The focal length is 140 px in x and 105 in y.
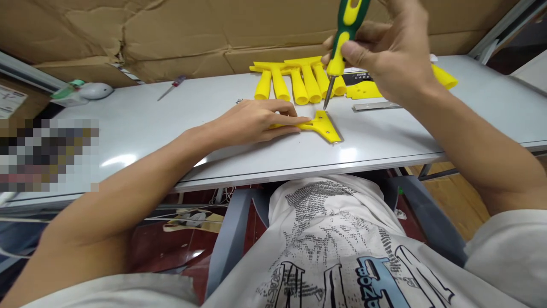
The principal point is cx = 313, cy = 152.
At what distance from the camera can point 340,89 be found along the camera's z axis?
286mm

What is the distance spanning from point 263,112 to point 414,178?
462 millimetres

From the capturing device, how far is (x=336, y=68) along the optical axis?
17.6 centimetres

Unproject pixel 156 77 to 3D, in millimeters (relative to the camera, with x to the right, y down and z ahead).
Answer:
(-423, -268, 370)

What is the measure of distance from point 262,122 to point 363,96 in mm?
230

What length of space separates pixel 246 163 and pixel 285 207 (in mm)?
259

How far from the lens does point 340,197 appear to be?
351 millimetres

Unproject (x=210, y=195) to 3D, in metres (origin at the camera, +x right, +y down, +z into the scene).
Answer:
(-0.751, 0.421, 1.008)

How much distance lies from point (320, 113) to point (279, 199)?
343mm

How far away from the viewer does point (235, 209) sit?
0.368 metres

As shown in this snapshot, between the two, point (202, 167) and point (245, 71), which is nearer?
point (202, 167)

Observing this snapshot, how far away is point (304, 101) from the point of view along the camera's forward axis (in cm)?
28.3

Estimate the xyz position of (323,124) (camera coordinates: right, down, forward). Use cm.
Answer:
(1.8, -6.8, 24.9)

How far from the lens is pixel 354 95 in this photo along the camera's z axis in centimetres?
29.1

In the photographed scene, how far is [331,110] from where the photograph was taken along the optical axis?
0.914 ft

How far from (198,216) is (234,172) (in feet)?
2.883

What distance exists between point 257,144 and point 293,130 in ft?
0.243

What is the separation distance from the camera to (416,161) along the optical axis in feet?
0.736

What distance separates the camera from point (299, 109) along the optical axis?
292 millimetres
